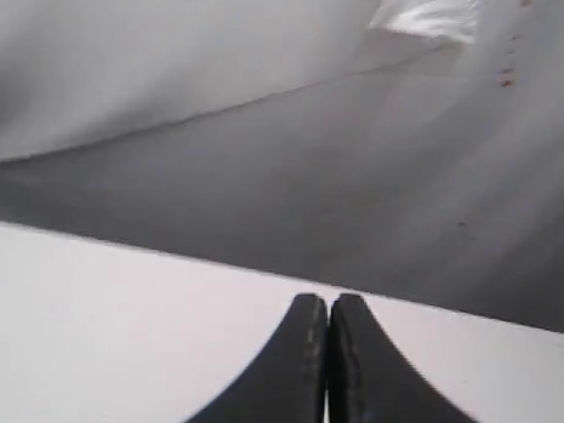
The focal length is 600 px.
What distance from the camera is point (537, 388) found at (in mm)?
573

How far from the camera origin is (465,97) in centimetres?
79.3

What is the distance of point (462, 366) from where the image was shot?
0.591 m

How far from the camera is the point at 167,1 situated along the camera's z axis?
789 millimetres

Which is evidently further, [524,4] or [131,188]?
[131,188]

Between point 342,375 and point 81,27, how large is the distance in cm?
84.7

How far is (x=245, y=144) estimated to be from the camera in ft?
3.021

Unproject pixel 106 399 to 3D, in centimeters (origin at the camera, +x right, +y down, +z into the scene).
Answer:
(-16.0, 17.2, 56.8)

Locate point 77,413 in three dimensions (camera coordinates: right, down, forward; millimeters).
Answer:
(-183, 181, 558)

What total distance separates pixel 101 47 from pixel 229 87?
0.606 ft

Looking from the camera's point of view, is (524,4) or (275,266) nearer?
(524,4)

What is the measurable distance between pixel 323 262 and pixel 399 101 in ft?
1.160

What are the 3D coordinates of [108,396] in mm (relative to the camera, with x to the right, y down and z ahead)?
(-159, 171, 570)

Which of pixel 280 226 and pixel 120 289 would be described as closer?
pixel 120 289

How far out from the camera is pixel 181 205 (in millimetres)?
1039

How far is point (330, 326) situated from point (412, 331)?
0.548 m

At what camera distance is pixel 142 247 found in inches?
44.95

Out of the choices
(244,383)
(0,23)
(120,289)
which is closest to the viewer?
(244,383)

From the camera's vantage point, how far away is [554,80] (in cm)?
74.3

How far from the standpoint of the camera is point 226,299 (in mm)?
658

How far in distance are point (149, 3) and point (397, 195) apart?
45.2cm

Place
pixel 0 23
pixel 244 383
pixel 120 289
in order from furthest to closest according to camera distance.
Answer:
pixel 0 23 > pixel 120 289 > pixel 244 383
